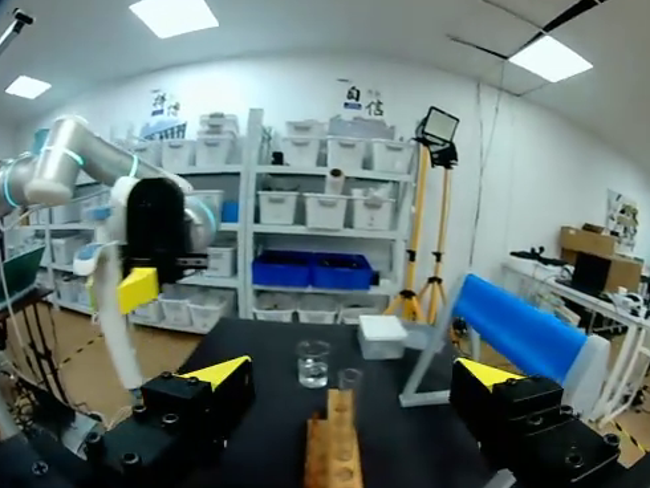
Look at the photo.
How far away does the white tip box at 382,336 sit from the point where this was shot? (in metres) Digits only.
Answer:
0.625
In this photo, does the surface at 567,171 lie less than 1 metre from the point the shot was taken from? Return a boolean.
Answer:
False
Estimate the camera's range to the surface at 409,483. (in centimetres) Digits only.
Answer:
26.7
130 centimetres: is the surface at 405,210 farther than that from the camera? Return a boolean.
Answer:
True
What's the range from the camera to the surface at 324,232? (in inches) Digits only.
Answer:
76.2
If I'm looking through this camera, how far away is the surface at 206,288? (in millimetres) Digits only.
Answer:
2291
